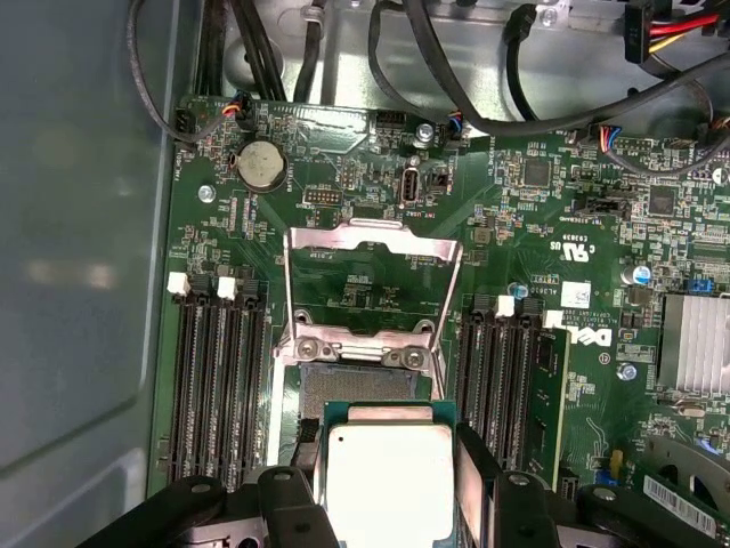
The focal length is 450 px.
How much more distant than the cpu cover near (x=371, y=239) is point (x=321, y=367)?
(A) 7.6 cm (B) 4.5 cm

B

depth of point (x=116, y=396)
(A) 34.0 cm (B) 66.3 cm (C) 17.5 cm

C

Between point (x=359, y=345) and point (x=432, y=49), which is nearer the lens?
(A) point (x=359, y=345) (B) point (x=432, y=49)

B

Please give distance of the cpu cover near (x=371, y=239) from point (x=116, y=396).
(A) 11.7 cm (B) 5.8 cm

A

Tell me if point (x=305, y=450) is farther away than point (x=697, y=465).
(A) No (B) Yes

A

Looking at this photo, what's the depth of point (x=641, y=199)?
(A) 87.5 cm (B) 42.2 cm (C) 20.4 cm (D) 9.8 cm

C

